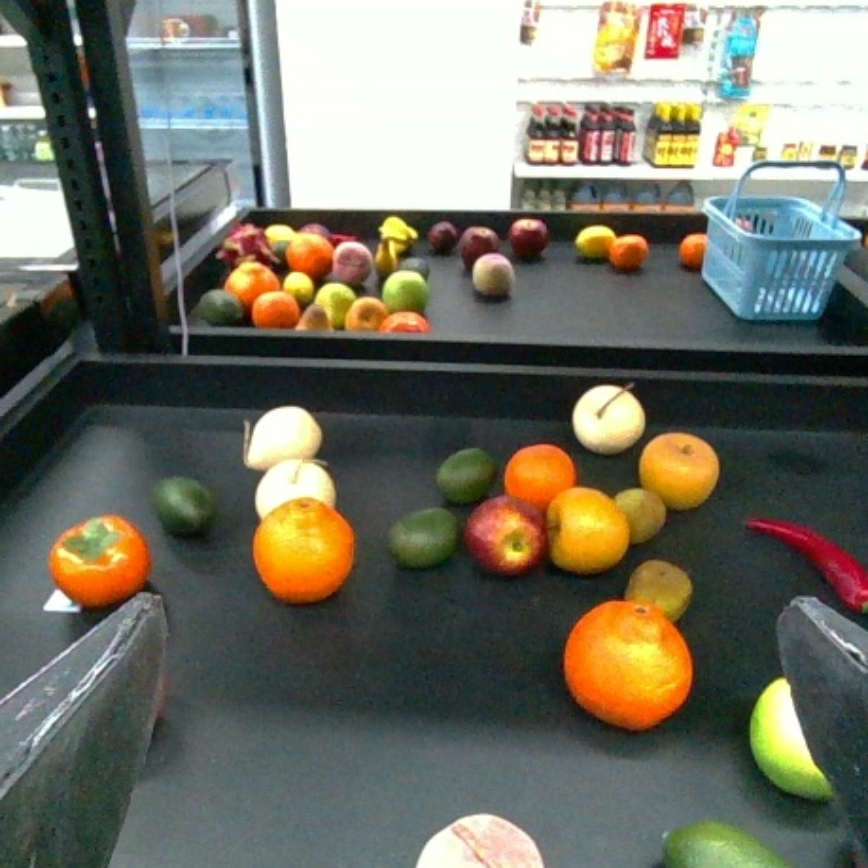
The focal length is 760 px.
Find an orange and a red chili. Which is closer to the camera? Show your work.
Orange: at (628, 672), depth ≈ 58.0 cm
Red chili: at (861, 592), depth ≈ 72.0 cm
Compare the depths: 58.0 < 72.0
Closer: orange
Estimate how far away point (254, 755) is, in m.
0.594
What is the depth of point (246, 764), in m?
0.587
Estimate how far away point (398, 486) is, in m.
0.911
